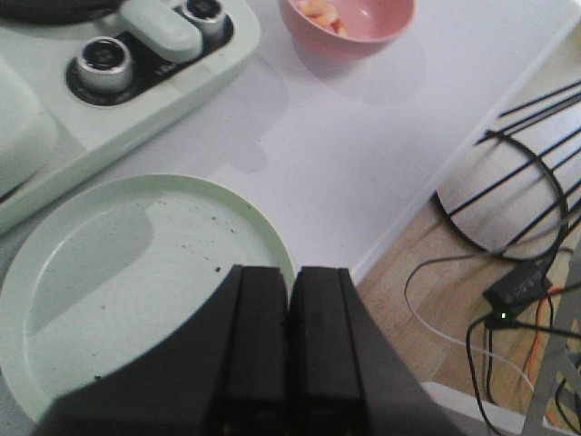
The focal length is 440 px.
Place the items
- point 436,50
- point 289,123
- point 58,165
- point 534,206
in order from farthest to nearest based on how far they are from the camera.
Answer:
point 534,206, point 436,50, point 289,123, point 58,165

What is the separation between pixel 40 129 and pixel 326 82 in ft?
0.879

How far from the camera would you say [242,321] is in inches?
3.58

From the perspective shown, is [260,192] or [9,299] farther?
[260,192]

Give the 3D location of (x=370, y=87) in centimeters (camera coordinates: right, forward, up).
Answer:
(8.0, 44.7, 11.0)

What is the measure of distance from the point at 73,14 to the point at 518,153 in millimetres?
1621

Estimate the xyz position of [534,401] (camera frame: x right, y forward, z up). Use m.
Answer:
(0.293, 0.541, -0.245)

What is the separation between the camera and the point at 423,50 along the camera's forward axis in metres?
0.489

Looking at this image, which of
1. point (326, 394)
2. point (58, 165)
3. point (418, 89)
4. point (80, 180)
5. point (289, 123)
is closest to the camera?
point (326, 394)

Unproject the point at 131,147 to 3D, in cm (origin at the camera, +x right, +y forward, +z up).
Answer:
(-11.5, 32.0, 3.6)

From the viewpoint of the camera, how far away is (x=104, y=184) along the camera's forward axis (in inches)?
12.26

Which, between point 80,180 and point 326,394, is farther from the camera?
point 80,180

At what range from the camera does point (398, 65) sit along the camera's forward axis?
1.538ft

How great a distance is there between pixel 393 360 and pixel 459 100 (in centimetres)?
43.8

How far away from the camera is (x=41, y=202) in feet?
0.932

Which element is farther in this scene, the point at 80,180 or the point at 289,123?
the point at 289,123

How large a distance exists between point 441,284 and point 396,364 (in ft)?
4.342

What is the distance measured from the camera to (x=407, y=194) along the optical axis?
400 mm

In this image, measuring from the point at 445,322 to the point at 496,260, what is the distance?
28.5 centimetres

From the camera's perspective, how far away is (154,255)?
1.040ft

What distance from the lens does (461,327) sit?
126.9 cm

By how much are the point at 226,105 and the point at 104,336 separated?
0.211 m

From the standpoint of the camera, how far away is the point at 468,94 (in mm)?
474
